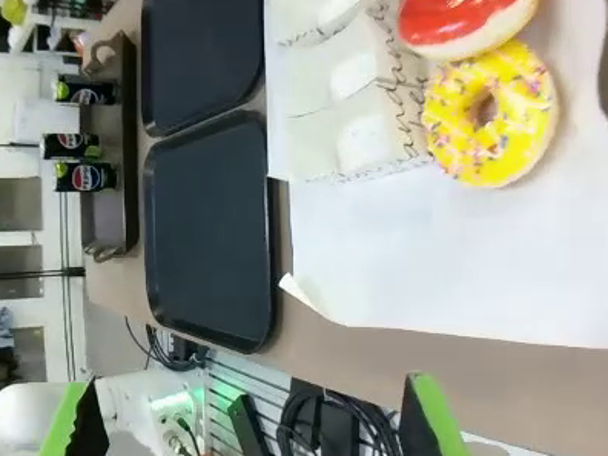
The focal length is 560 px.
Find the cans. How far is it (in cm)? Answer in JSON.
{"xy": [80, 142], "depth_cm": 103.3}
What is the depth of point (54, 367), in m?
3.949
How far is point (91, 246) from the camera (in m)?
1.088
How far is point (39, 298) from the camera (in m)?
3.901
